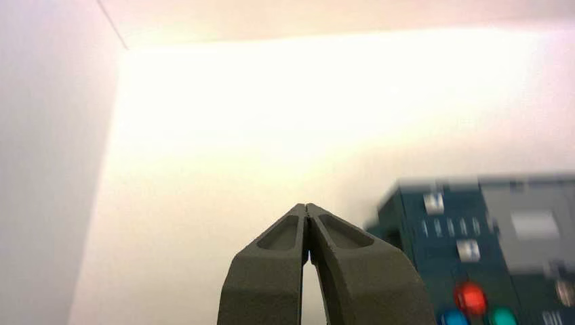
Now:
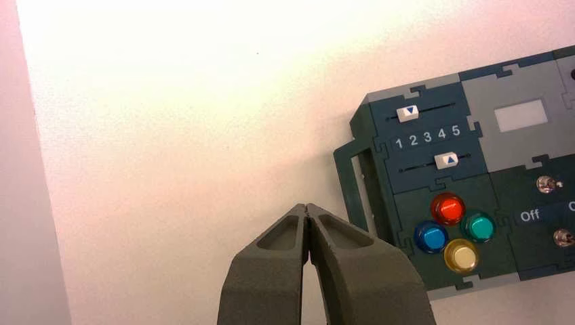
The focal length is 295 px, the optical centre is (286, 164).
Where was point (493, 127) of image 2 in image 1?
[511, 233]
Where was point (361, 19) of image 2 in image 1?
[393, 131]
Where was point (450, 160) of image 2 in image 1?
[473, 254]
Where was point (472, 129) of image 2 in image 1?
[492, 232]
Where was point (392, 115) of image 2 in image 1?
[420, 205]
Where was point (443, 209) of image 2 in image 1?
[465, 296]
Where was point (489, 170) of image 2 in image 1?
[509, 269]
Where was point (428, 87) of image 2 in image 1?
[451, 189]
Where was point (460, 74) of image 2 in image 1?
[479, 182]
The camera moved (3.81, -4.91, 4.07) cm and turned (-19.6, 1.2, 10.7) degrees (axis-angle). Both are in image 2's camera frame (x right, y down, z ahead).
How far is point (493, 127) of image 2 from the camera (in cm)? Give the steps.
Match in image 1: (511, 233)
Lens distortion: small
Corrected for the turn = (511, 233) rotated by (19.6, -1.2, -10.7) degrees = (501, 89)
Parallax in y = 89 - 127 = -38 px
Pixels from centre = 89 - 164 = -75 px
Depth = (focal length * move down - pixels from centre * move ahead) / parallax = (295 * (-4.91) - (-75) * 4.07) / (-38) = (-1448.45 - (-305.25)) / (-38) = -1143.2 / (-38) = 30.1 cm
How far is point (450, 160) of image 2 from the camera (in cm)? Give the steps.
Match in image 1: (473, 254)
Lens distortion: small
Corrected for the turn = (473, 254) rotated by (19.6, -1.2, -10.7) degrees = (464, 117)
Parallax in y = 117 - 160 = -43 px
Pixels from centre = 117 - 164 = -47 px
Depth = (focal length * move down - pixels from centre * move ahead) / parallax = (295 * (-4.91) - (-47) * 4.07) / (-43) = (-1448.45 - (-191.29)) / (-43) = -1257.16 / (-43) = 29.2 cm
